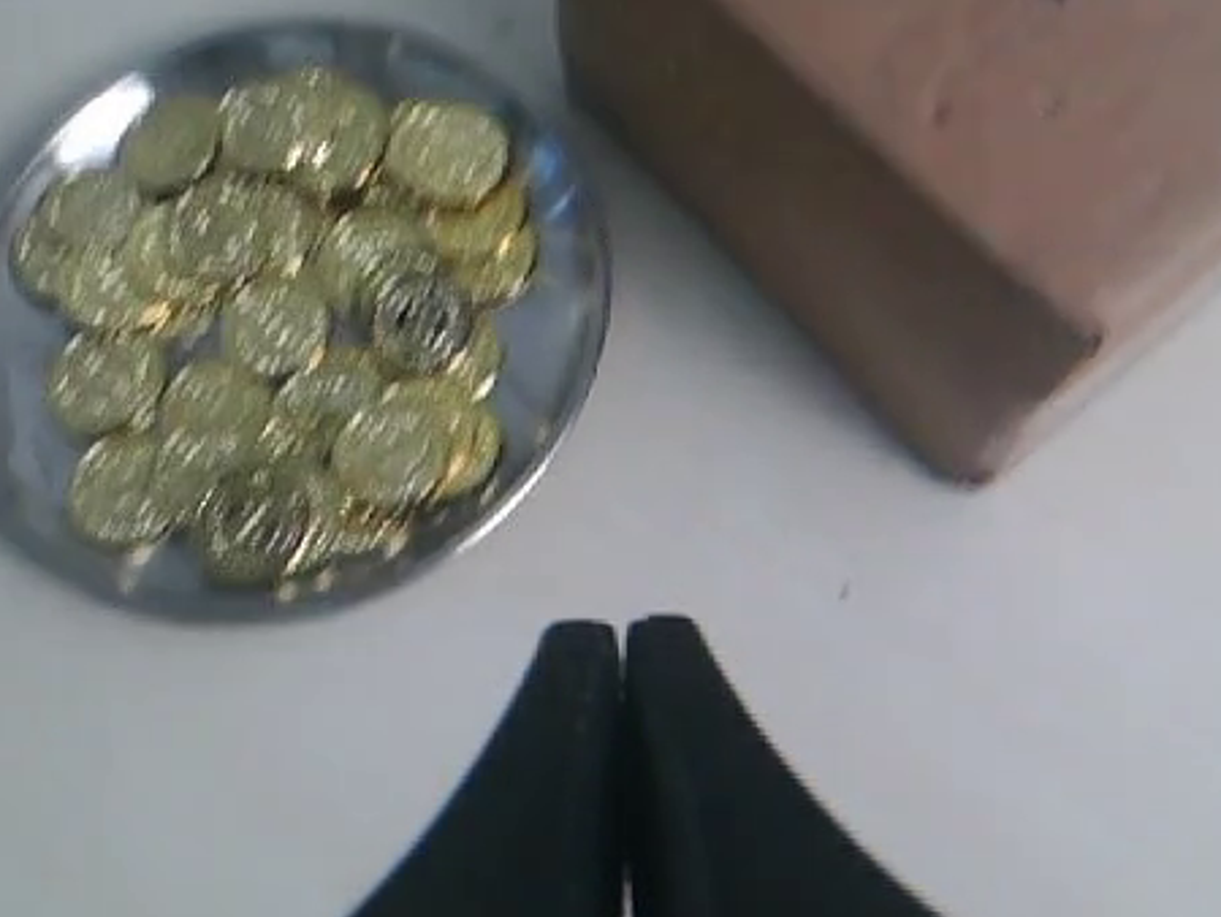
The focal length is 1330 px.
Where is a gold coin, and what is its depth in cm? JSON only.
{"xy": [446, 155], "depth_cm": 43.1}
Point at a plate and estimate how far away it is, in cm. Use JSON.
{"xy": [17, 457], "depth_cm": 39.8}
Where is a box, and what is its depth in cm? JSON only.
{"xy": [970, 42], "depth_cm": 33.4}
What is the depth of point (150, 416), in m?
0.405
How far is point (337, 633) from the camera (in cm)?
37.9
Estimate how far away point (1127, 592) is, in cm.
38.3
